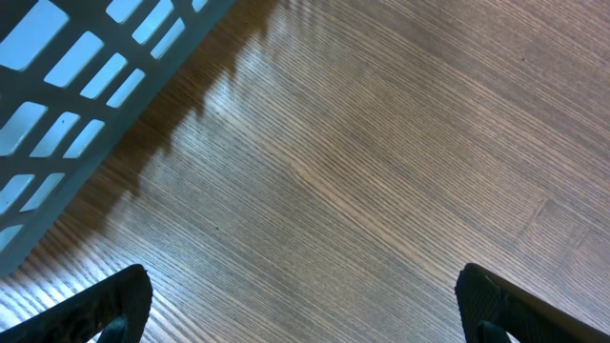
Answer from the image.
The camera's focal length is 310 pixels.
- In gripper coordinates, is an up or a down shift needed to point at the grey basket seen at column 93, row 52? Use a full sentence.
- You'd move up.
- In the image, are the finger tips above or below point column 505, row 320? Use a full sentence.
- In the image, the finger tips are above point column 505, row 320.
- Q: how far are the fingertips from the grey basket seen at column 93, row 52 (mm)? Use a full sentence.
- The grey basket lies roughly 135mm from the fingertips.
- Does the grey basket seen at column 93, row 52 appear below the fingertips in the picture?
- No.
